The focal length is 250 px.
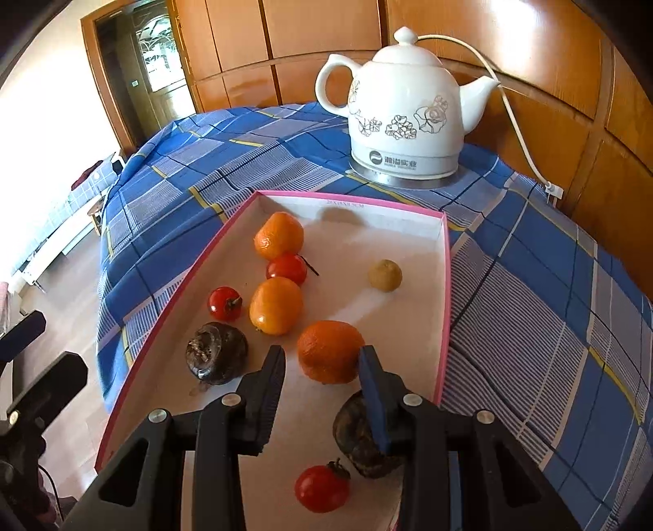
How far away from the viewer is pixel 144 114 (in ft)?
7.841

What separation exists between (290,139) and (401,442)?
412 mm

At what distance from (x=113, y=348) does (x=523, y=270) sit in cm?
41.2

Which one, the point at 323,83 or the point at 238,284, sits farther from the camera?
the point at 323,83

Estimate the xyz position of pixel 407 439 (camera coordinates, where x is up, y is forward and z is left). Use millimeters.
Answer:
(-47, 63, -26)

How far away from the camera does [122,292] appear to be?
0.647 feet

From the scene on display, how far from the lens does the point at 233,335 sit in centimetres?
15.4

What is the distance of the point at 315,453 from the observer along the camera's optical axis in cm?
12.4

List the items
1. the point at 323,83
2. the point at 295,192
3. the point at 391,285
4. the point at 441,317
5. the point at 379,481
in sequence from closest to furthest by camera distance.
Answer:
the point at 379,481
the point at 441,317
the point at 391,285
the point at 295,192
the point at 323,83

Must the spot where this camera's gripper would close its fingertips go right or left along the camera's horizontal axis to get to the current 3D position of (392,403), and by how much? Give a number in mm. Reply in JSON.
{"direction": "right", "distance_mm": 23}

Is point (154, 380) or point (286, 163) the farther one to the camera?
point (286, 163)

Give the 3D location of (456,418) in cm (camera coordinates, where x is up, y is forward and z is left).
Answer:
(-4.6, 6.9, -4.7)

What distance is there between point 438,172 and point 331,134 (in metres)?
0.205

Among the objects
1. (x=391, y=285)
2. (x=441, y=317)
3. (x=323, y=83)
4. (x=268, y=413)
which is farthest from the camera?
(x=323, y=83)

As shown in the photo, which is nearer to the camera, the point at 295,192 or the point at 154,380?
the point at 154,380

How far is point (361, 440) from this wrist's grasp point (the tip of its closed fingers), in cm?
5.0

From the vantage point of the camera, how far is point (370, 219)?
0.224 metres

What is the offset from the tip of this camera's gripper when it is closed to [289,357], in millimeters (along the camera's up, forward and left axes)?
(-11, 34, 22)

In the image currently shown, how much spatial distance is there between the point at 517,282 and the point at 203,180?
0.397 meters

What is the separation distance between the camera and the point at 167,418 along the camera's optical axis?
0.208 feet

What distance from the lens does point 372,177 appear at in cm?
28.5

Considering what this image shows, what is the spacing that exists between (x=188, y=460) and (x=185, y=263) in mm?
186

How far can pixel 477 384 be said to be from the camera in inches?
5.29

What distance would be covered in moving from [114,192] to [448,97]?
707mm

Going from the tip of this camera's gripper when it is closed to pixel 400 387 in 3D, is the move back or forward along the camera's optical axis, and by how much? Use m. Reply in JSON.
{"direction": "back", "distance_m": 0.043}

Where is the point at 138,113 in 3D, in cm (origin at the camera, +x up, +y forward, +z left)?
(255.4, 230.3, 272.2)

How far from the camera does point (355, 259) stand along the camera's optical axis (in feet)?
0.681
